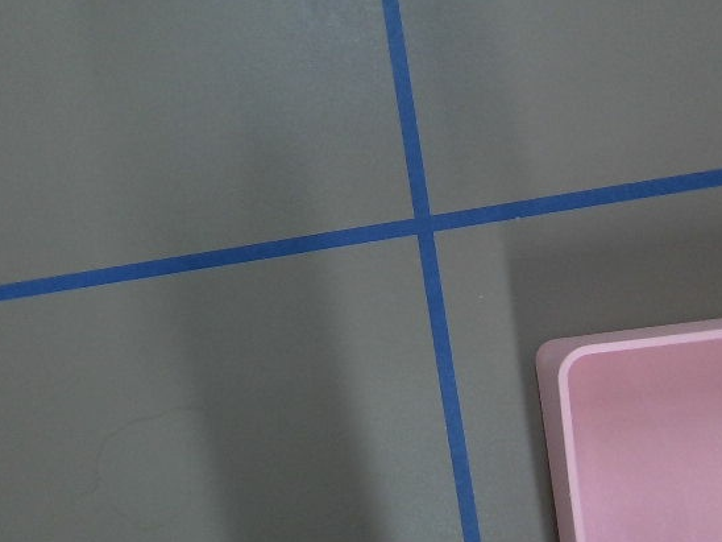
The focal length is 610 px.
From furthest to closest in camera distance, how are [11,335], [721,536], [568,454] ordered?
[11,335]
[721,536]
[568,454]

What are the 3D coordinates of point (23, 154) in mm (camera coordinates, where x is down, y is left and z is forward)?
(-76, 222, 404)

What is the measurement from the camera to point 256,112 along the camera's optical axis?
15.37 inches

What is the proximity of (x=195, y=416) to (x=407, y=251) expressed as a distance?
172mm

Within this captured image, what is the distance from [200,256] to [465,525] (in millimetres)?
237

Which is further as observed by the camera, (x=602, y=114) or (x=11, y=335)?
(x=11, y=335)

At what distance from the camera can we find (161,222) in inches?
15.55

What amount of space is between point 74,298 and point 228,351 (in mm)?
108

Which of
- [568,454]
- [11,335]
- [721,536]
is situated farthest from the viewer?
[11,335]

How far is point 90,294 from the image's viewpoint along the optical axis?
399mm

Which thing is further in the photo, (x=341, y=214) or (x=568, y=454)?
(x=341, y=214)

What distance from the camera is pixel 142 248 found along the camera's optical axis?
0.40 metres

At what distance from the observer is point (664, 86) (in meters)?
0.37

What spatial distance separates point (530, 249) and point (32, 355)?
0.33m

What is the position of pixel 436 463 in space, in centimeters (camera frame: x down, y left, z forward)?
(12.0, -4.7, 37.7)

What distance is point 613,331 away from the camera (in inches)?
14.51

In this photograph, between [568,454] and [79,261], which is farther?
[79,261]

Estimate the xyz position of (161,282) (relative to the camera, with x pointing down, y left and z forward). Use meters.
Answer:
(0.008, 0.128, 0.395)

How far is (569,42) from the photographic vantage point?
0.37 metres

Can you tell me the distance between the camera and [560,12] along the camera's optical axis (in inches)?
14.73

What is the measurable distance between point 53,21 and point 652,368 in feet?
1.44

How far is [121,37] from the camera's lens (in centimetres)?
39.9

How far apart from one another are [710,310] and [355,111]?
0.816 ft
